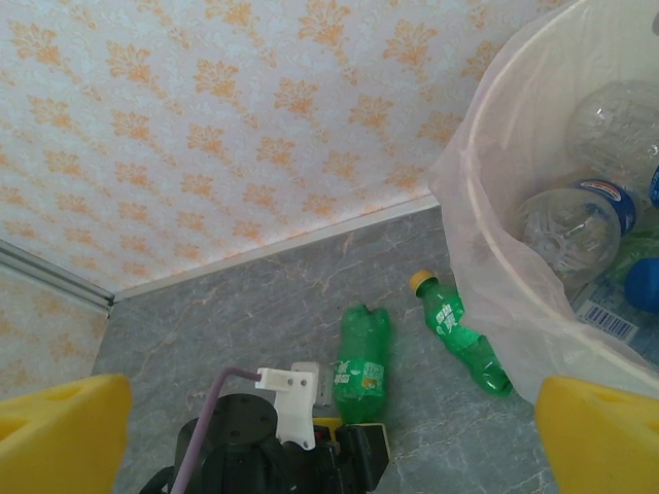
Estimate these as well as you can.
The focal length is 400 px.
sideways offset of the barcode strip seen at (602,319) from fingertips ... 17.8 cm right
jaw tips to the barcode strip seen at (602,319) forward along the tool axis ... 14.7 cm
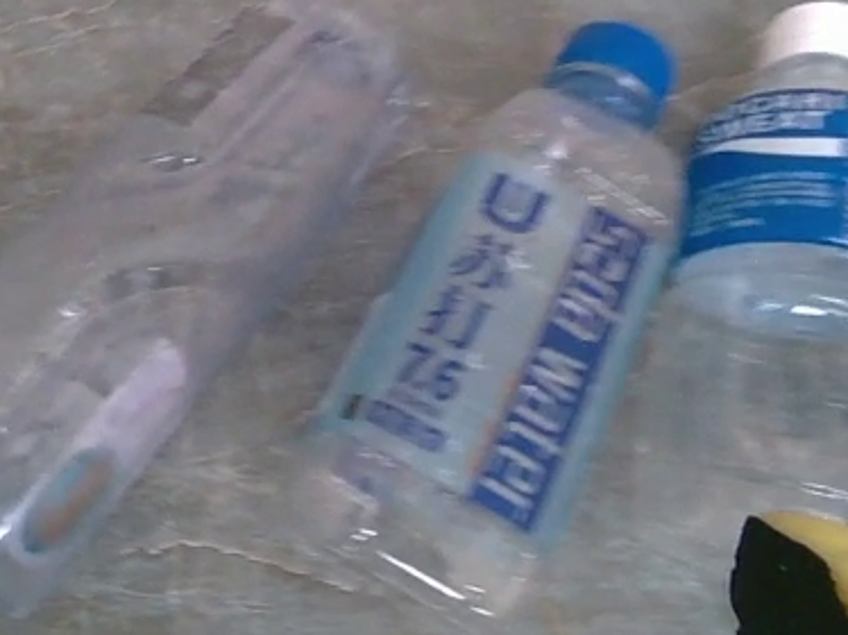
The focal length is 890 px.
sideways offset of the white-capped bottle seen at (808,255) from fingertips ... 11.6 cm right
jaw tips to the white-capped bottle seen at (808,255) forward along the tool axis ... 12.0 cm
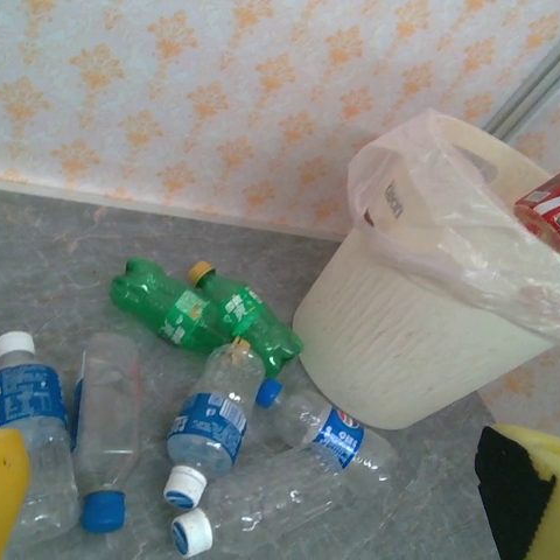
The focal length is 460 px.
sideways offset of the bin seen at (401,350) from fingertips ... 15.7 cm right
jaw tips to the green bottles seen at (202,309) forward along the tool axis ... 35.3 cm
